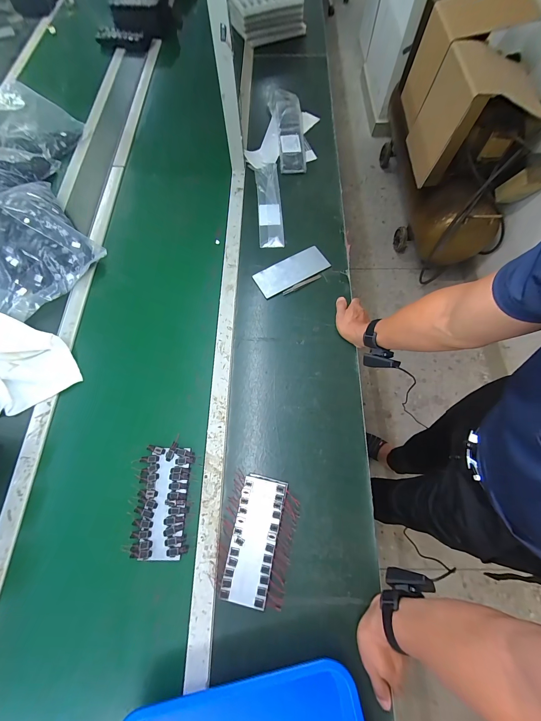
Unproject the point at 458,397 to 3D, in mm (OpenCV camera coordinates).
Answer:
(936, 184, 1346)

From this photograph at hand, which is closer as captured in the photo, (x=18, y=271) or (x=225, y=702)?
(x=225, y=702)

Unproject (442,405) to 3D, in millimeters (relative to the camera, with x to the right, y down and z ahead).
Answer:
(862, 227, 1356)

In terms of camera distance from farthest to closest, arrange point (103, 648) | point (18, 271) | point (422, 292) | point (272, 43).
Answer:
1. point (422, 292)
2. point (272, 43)
3. point (18, 271)
4. point (103, 648)

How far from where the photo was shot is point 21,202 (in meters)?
0.666

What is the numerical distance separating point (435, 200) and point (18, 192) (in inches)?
67.01

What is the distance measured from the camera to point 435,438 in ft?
3.747

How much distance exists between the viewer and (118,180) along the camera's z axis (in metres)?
0.818

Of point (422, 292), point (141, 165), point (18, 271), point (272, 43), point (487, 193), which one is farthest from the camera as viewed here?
point (422, 292)

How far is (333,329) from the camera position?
0.667m

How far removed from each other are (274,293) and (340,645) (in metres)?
0.710

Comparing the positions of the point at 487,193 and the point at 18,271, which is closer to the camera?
the point at 18,271

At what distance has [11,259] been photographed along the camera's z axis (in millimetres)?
676

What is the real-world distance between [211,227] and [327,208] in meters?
0.354

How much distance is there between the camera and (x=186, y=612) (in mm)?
475

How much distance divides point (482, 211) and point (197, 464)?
1580 millimetres

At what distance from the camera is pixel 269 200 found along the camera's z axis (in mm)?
807

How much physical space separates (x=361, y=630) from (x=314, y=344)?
1.746ft

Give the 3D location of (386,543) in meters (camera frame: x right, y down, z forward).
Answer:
(0.482, 0.758, 1.119)

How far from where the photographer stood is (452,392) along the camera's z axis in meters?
1.347

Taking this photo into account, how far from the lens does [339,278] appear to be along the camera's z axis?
722 mm

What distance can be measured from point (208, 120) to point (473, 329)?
805 mm

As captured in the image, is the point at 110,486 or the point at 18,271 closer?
the point at 110,486
